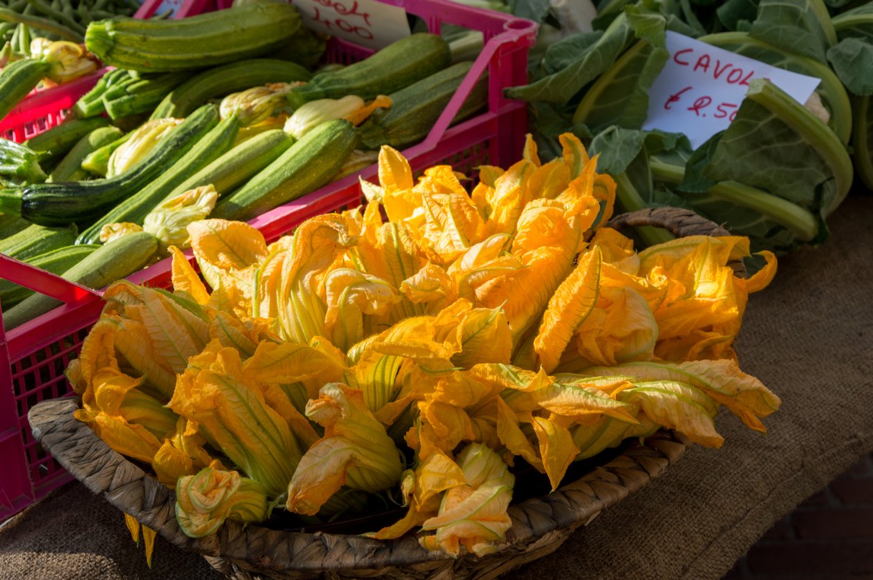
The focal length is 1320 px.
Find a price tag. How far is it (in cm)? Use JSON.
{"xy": [711, 88], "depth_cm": 116.4}
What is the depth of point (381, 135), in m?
1.148
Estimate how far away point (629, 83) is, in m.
1.195
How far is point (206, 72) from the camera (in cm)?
125.2
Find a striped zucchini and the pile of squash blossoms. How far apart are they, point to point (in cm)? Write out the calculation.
Striped zucchini: at (167, 180), depth ~ 108.7 cm
Pile of squash blossoms: at (418, 350), depth ~ 74.2 cm
Gap in the image plane ~ 24.5 cm
Depth gap = 108.7 - 74.2 = 34.5 cm
Total distance = sqrt(gap in the image plane**2 + depth gap**2) = sqrt(24.5**2 + 34.5**2) = 42.3 cm
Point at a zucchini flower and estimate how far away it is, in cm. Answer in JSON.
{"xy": [235, 416], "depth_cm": 74.7}
